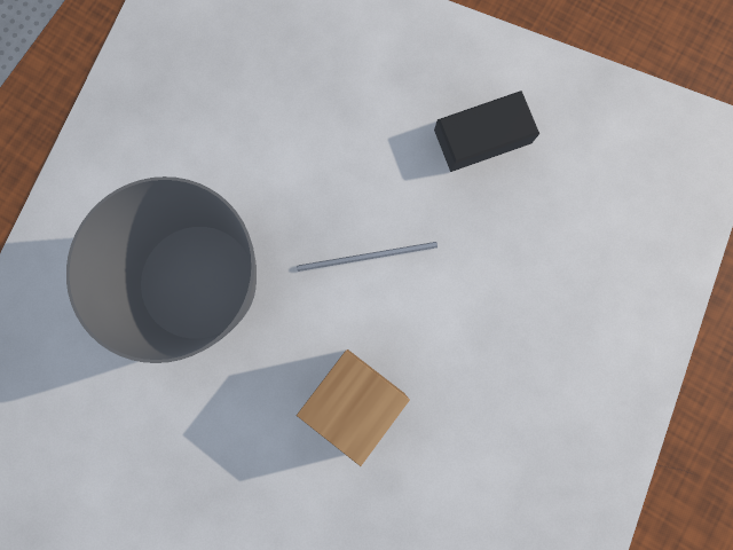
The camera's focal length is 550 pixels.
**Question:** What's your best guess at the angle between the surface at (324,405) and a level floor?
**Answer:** 0 deg

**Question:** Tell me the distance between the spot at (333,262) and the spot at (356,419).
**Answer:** 3.3 in

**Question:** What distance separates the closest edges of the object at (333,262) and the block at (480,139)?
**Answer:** 1.5 in

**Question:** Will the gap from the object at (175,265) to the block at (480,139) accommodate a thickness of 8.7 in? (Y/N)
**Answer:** N

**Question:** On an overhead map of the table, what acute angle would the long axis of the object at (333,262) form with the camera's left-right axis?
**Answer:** 10 deg

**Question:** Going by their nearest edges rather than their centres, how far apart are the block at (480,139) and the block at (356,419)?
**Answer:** 4.3 in

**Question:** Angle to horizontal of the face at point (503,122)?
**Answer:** 0 deg

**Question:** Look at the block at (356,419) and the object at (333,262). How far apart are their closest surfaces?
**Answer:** 1.8 in

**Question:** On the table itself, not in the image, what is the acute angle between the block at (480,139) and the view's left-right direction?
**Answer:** 20 deg

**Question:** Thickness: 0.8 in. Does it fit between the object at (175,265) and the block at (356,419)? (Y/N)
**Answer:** Y

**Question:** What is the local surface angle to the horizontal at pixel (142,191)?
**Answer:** 82 deg

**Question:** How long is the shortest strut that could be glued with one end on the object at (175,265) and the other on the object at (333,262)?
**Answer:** 0.8 in

